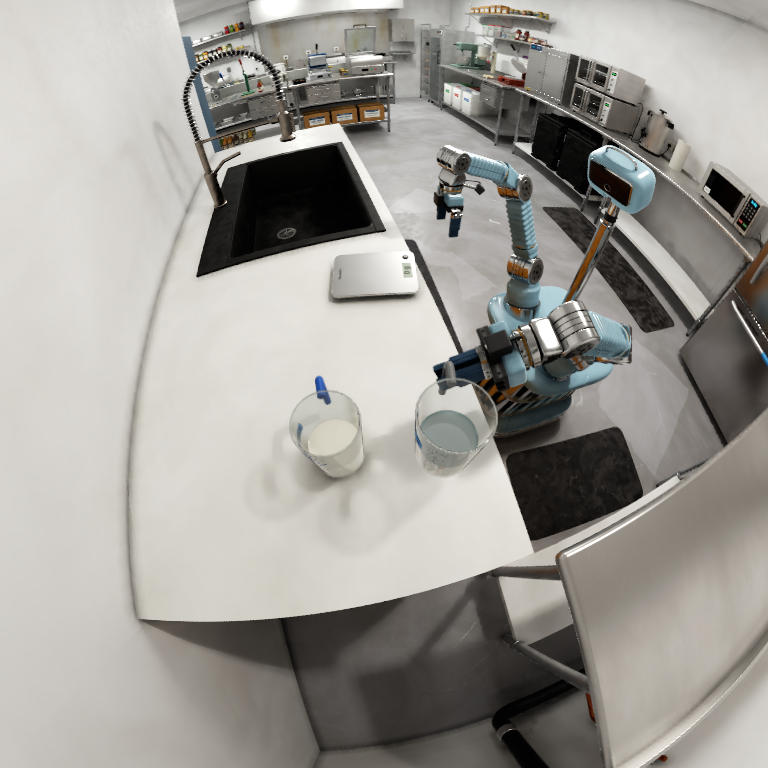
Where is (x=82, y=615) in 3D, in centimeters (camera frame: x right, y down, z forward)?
(-51.4, 39.4, 30.6)

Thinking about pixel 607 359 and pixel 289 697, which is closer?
pixel 607 359

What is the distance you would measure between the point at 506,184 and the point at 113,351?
3.936 ft

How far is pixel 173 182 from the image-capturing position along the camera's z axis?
3.317 ft

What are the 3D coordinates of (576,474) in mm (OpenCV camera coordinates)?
(956, 449, 1442)

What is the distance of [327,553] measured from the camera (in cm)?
52.7

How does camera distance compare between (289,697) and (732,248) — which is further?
(732,248)

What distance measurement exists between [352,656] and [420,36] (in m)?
8.341

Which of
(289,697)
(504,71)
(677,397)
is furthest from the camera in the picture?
(504,71)

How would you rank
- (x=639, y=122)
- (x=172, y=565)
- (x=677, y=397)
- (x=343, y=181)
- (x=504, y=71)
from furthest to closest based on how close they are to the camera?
(x=504, y=71), (x=639, y=122), (x=677, y=397), (x=343, y=181), (x=172, y=565)

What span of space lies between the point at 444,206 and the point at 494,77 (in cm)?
453.3

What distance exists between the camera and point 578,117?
81.92 inches

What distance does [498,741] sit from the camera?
68.9cm

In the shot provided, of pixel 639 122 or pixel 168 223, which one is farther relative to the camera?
pixel 639 122

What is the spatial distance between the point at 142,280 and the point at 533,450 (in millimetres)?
1753

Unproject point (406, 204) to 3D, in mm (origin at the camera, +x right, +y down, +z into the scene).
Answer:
(197, -1568, 2650)

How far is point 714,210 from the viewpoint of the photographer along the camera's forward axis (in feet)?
4.352

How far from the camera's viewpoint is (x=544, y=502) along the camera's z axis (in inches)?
54.65

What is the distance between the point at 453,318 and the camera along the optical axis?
6.437ft

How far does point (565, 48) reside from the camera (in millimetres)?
2075

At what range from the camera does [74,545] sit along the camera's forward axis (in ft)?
1.188

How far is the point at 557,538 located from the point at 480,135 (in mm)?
4941

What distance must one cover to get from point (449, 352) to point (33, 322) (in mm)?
861
